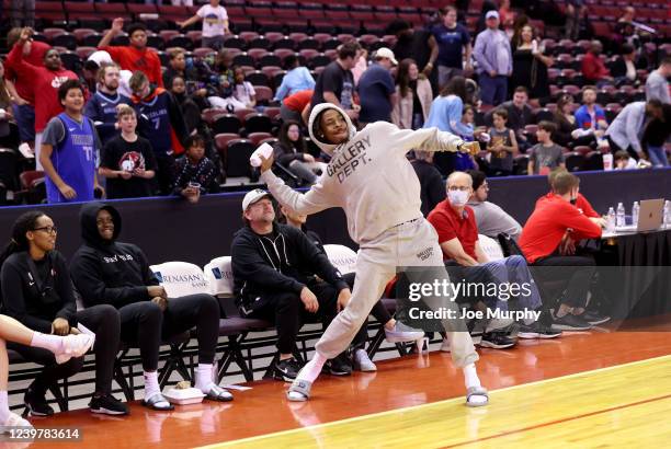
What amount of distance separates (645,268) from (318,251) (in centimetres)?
366

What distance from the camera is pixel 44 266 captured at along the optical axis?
6.81 meters

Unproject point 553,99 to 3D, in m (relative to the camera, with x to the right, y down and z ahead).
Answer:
(3.45, -1.99, 18.36)

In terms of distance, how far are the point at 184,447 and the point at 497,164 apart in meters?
8.04

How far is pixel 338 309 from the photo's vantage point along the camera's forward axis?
8078 mm

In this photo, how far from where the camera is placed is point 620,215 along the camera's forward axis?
35.5ft

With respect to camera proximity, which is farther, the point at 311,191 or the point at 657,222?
the point at 657,222

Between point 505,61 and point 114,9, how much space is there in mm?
5834

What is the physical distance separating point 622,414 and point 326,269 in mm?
2538

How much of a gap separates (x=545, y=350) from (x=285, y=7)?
12510mm

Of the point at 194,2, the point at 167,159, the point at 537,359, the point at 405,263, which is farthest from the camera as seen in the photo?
the point at 194,2

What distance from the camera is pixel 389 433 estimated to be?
6.17m

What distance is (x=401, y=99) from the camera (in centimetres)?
1230

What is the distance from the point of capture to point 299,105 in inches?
484

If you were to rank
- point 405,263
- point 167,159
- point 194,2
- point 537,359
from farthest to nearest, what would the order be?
1. point 194,2
2. point 167,159
3. point 537,359
4. point 405,263

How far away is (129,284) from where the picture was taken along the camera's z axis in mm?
7371

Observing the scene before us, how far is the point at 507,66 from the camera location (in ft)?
53.9

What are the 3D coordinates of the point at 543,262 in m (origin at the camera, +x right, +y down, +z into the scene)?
(1.74, 0.32, 9.67)

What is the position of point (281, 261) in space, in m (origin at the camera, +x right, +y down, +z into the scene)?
(-0.38, 0.26, 8.09)

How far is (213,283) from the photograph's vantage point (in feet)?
26.7

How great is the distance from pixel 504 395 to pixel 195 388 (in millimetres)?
1916

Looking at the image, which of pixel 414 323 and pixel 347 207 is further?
pixel 414 323

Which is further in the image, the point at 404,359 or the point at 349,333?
the point at 404,359
